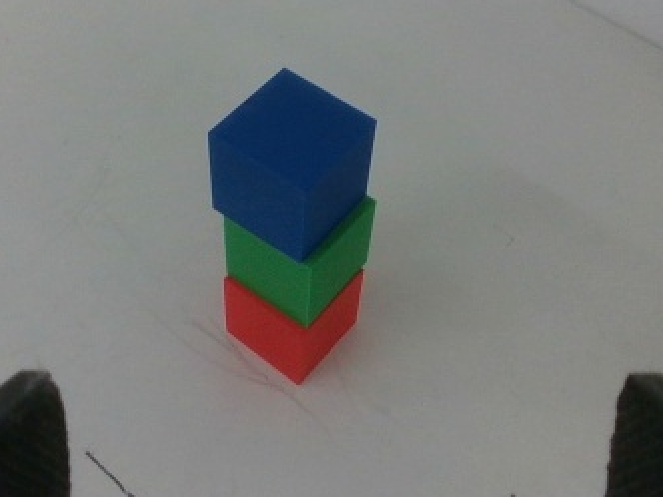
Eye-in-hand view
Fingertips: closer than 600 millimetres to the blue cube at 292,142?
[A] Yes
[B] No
[A] Yes
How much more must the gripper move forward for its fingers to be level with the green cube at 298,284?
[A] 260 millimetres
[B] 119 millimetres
[A] 260 millimetres
